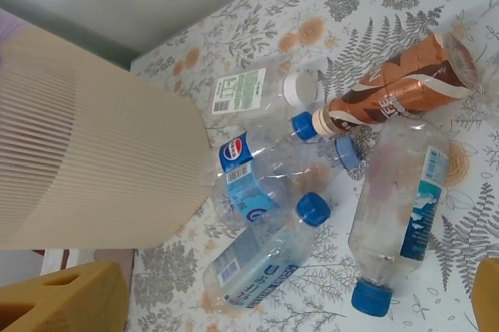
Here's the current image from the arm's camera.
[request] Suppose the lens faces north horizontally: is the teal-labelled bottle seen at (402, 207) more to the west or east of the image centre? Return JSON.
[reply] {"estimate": "east"}
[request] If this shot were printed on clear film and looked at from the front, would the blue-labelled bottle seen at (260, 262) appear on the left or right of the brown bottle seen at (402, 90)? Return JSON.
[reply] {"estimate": "left"}
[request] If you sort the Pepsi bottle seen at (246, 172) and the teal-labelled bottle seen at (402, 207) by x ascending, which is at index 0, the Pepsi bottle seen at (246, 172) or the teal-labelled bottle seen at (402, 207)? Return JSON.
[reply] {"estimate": "the Pepsi bottle"}
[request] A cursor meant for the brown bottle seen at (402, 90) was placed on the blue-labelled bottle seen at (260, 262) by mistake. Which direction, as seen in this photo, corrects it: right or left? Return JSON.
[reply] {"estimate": "right"}
